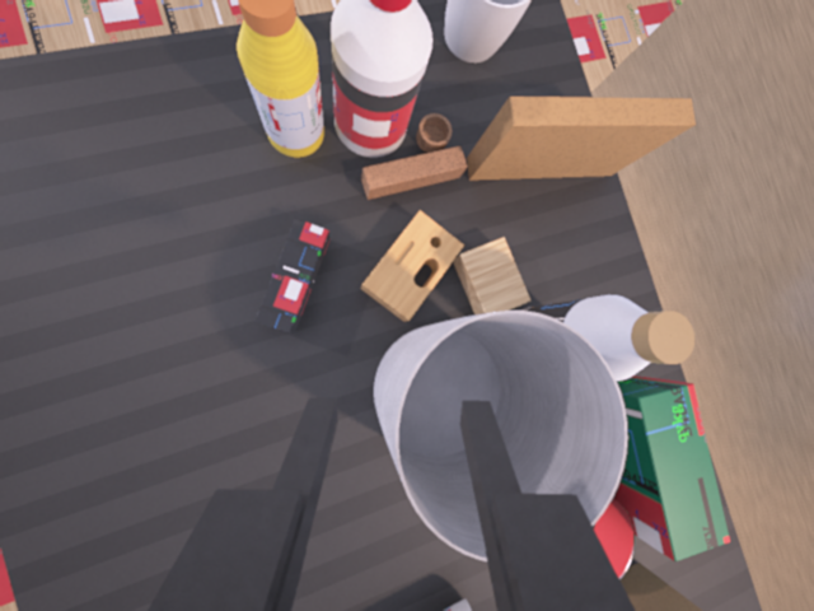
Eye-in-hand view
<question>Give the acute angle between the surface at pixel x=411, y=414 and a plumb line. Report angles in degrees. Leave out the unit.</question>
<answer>90</answer>
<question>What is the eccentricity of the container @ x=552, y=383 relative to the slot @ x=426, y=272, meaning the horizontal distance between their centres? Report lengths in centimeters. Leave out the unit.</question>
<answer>10.4</answer>
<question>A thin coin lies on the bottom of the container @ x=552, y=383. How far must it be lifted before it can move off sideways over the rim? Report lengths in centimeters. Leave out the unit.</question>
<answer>15.5</answer>
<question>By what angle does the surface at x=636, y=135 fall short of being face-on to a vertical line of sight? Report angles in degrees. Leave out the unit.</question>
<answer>90</answer>
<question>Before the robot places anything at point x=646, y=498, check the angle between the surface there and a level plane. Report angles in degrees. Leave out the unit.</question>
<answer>90</answer>
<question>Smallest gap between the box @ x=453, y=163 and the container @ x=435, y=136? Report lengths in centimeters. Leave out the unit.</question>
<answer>0.8</answer>
